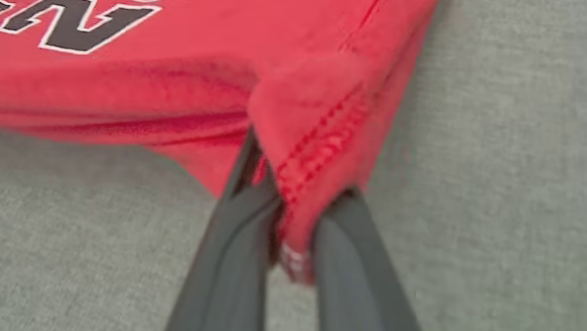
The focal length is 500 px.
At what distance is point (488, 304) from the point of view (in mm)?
153

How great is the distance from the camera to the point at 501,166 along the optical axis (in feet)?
0.56

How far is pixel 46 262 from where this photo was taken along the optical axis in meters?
0.19

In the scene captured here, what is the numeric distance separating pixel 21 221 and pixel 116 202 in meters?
0.04

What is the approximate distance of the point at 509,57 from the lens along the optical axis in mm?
190

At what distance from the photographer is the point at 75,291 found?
186 mm

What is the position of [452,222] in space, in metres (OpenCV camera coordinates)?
(0.052, 0.018, 0.166)

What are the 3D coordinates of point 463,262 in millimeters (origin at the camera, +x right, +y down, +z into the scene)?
(53, 29, 159)

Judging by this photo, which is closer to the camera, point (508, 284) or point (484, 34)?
point (508, 284)

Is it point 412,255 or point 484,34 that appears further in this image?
point 484,34

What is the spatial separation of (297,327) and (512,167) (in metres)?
0.09

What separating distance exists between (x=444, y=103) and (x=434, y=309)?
0.07 metres

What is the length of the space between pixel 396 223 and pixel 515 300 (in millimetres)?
41

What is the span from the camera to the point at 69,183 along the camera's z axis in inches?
8.20

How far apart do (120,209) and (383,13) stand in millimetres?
131

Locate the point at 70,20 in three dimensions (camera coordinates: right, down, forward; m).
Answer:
(-0.112, -0.073, 0.238)

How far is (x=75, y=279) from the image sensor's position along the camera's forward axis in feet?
0.62

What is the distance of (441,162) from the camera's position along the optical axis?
0.17 meters

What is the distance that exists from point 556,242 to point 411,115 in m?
0.06

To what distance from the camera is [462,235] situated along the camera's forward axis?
16.3 centimetres
